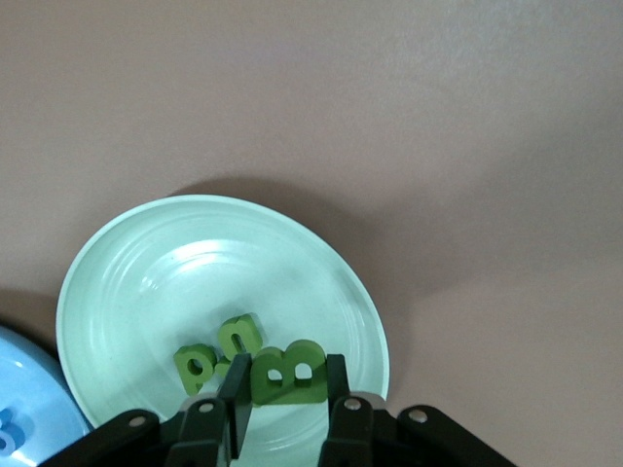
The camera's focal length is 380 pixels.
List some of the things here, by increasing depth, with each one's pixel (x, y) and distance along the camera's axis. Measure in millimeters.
1. light green plate: [163, 276], 230 mm
2. blue plate: [40, 417], 272 mm

